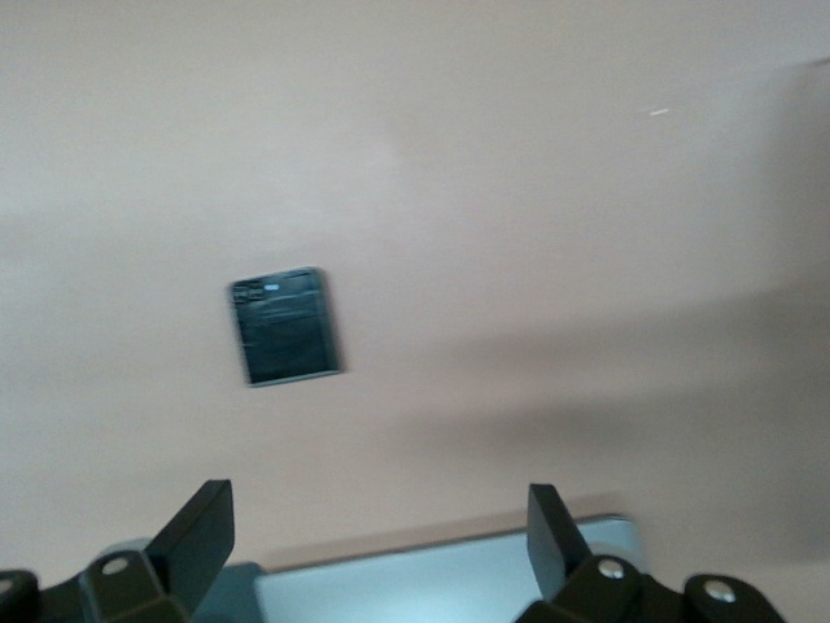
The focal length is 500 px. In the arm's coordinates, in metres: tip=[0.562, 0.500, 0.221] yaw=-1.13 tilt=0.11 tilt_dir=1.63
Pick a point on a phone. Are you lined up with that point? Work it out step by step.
Phone: at (280, 308)
Where the gripper would land: (430, 368)
Gap right in the picture ≈ -0.116 m
Gap up in the picture ≈ 0.048 m
Picture right, in the arm's axes = (cos(yaw), sin(yaw)) = (cos(-1.13), sin(-1.13)) = (0.427, -0.904)
Picture up, in the arm's axes = (-sin(yaw), cos(yaw)) = (0.904, 0.427)
Move = gap right × picture right + gap up × picture up = -0.116 × (0.427, -0.904) + 0.048 × (0.904, 0.427) = (-0.006, 0.125) m
Goal = tip + move = (0.562, 0.500) + (-0.006, 0.125) = (0.556, 0.625) m
Distance to move = √((-0.006)² + 0.125²) = 0.125 m
Lined up (within 0.02 m)? 0.125 ≥ 0.02, so no
